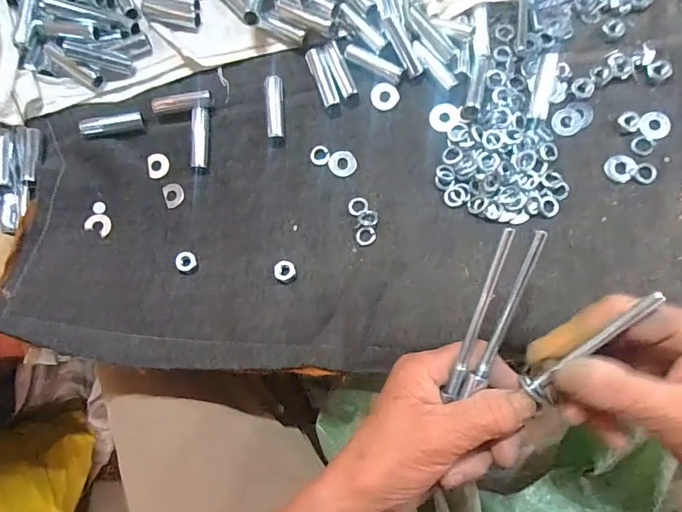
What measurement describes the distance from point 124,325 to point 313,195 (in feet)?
0.508

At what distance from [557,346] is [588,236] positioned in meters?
0.100

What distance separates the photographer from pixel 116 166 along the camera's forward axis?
0.318 m

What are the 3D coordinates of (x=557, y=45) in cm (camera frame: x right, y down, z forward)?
(14.8, -14.3, 32.9)

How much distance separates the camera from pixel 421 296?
0.293 m

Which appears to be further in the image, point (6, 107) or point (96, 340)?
point (6, 107)

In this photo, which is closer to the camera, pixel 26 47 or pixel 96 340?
pixel 96 340

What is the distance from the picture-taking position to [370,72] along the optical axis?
32.7 centimetres

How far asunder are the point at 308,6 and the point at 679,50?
25.1 cm

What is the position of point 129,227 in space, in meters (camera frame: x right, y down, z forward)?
(-0.150, -0.019, 0.310)

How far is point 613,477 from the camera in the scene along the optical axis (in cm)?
35.9

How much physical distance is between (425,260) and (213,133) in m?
0.177

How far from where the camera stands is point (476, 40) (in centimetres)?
32.5

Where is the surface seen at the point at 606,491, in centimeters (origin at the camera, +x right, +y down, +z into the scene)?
(21.1, 19.0, 36.1)

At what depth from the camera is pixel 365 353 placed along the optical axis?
0.292 meters

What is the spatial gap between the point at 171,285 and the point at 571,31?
327 mm

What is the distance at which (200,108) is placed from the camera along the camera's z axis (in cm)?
32.6

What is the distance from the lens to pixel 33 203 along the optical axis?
1.024 ft

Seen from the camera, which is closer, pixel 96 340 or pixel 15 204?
pixel 96 340

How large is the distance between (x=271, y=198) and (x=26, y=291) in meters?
0.178

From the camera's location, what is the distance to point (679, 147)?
31.3 centimetres
